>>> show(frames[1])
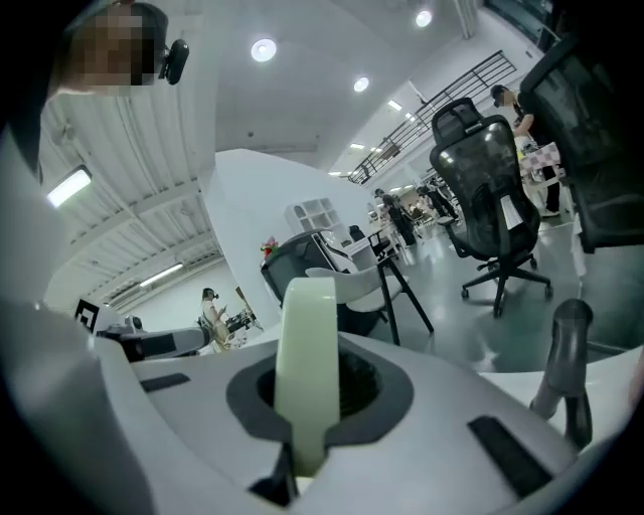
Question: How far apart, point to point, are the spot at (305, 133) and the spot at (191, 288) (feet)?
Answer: I get 22.7 ft.

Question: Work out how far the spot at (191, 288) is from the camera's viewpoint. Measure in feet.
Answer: Looks like 10.8 ft.

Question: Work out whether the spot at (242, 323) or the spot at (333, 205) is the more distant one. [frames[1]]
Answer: That would be the spot at (333, 205).

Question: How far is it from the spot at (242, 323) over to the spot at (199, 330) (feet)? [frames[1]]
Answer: Looks like 7.7 ft.

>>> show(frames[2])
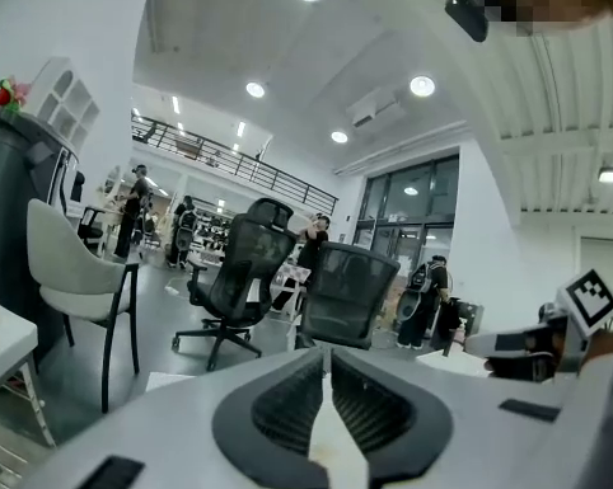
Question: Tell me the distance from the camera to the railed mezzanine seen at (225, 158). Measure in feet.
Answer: About 18.7 ft.

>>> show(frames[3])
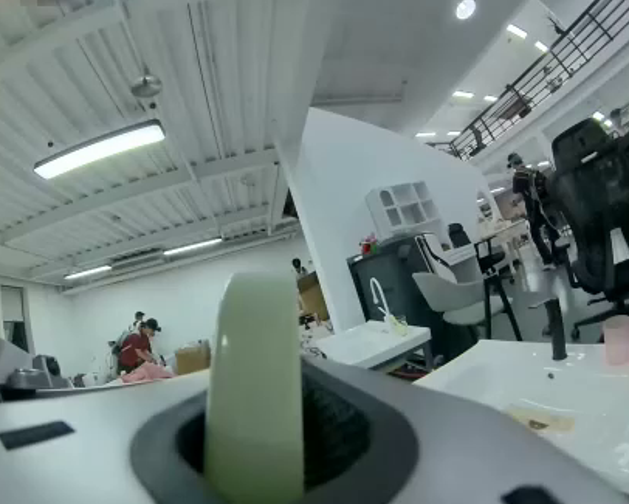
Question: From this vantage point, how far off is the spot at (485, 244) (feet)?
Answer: Roughly 11.3 ft from the viewpoint.

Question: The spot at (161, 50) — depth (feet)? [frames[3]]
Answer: It's roughly 3.5 ft from the lens.

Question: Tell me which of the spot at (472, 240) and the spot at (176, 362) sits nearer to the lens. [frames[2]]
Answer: Going with the spot at (176, 362).

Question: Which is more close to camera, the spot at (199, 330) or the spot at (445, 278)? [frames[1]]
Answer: Should be the spot at (199, 330).

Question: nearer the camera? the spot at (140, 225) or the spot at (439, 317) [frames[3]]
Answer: Should be the spot at (439, 317).

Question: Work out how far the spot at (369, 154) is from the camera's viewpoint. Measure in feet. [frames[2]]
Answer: 20.1 ft from the camera.

